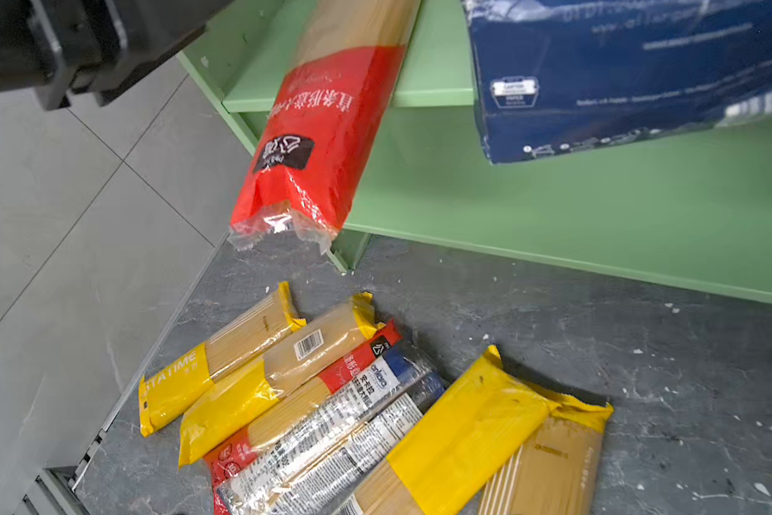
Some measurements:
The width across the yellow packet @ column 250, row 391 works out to 2.4 inches.
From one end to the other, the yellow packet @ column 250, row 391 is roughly 11.3 inches.
